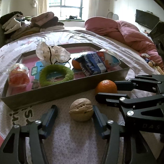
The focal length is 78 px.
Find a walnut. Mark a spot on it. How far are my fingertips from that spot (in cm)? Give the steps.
Where the fingertips would meet: pixel (75, 106), depth ≈ 13.1 cm
Walnut: pixel (81, 109), depth ≈ 9.5 cm
Ahead = object depth − fingertip depth = 9.5 − 13.1 = -3.6 cm
Right of the fingertips ≈ 0.8 cm
Down from the fingertips ≈ -0.5 cm
Straight-line distance = √(ahead² + right² + down²) = √((-3.6)² + 0.8² + (-0.5)²) = 3.7 cm
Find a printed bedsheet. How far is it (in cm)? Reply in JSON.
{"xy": [76, 138], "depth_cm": 8.9}
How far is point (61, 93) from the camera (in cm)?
13.1
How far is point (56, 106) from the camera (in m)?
0.116
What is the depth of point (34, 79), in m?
0.170
